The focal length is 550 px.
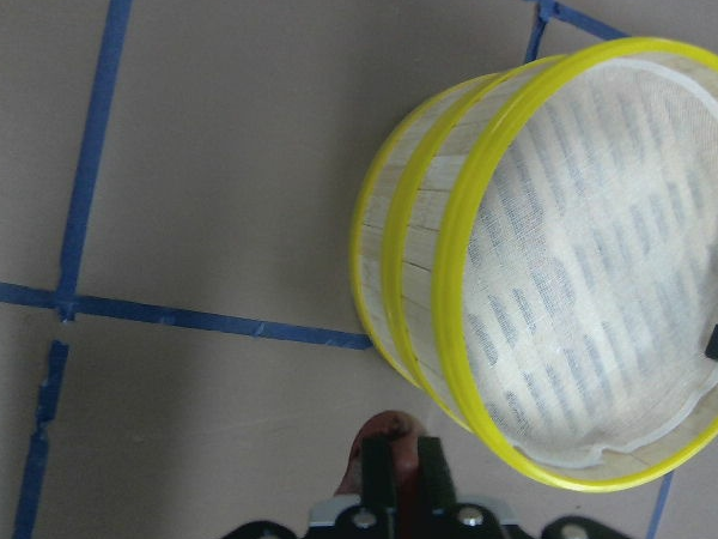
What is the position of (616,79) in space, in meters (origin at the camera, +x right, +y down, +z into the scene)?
(0.128, -0.094, 0.277)

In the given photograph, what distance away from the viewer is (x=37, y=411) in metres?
0.297

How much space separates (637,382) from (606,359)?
2.9cm

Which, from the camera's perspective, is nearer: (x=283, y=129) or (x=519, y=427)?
(x=519, y=427)

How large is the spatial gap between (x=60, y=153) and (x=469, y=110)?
0.677 ft

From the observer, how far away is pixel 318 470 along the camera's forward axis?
360mm

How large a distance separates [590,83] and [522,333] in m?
0.129

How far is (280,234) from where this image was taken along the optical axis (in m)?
0.327

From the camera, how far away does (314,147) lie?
0.326 metres

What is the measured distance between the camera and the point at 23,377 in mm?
292

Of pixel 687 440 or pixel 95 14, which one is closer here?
pixel 95 14

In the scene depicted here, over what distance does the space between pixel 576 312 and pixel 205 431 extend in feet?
0.734

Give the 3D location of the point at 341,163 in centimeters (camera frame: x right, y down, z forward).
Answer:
(-1.0, -6.3, 33.3)

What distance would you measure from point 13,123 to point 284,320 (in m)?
0.173

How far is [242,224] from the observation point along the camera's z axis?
31.9 centimetres

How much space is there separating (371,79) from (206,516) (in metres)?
0.283

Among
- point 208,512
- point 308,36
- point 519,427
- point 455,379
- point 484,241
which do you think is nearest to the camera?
point 455,379

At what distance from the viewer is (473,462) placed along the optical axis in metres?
0.401

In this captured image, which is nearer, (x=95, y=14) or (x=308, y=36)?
(x=95, y=14)

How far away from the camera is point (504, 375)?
289 millimetres

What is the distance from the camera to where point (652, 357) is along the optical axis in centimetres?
32.3

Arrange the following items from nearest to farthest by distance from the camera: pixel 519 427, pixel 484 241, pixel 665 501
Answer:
pixel 484 241
pixel 519 427
pixel 665 501

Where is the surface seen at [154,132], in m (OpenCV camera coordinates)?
(-0.108, -0.073, 0.296)
